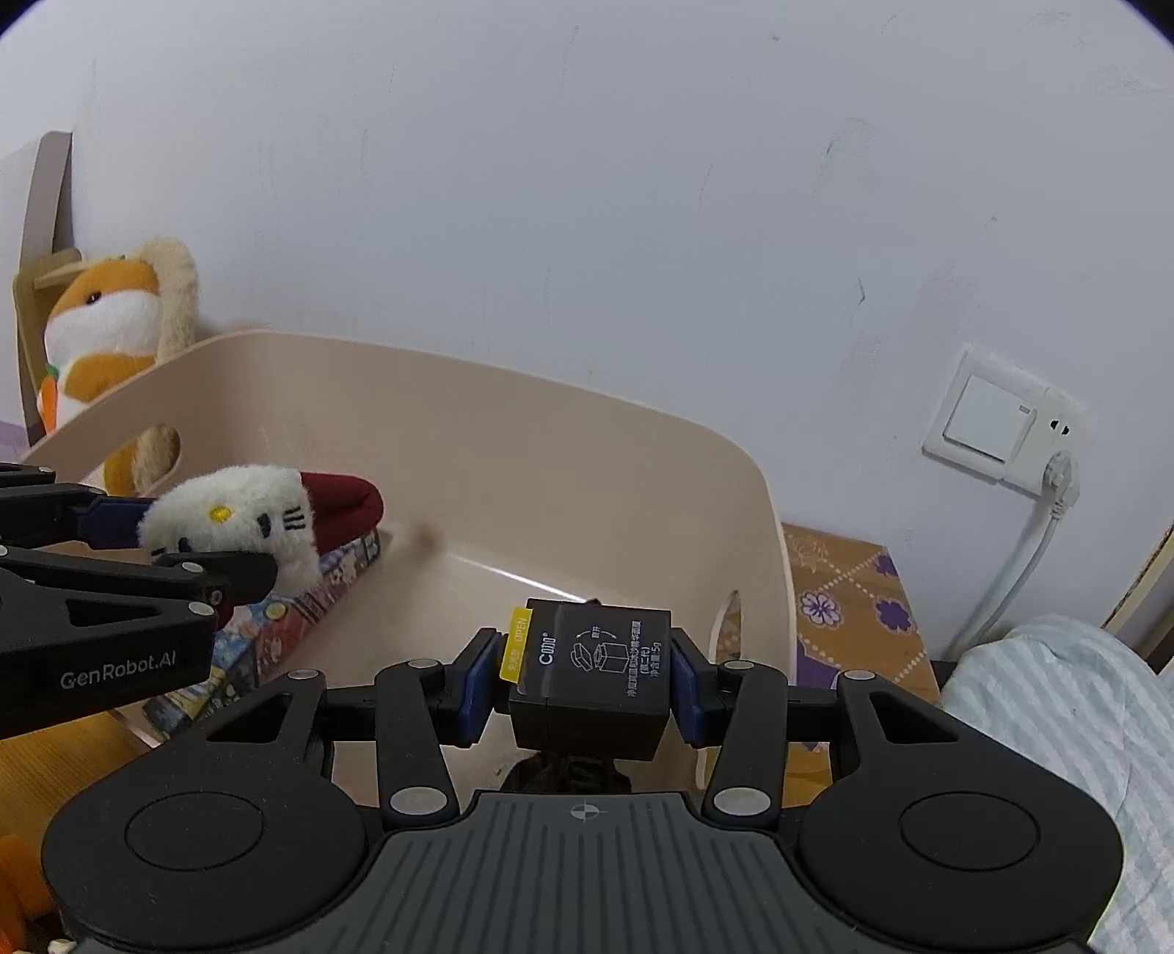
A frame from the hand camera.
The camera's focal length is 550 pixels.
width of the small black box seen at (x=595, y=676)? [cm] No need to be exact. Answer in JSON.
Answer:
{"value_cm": 3}
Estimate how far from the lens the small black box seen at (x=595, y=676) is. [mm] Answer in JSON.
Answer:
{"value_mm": 118}
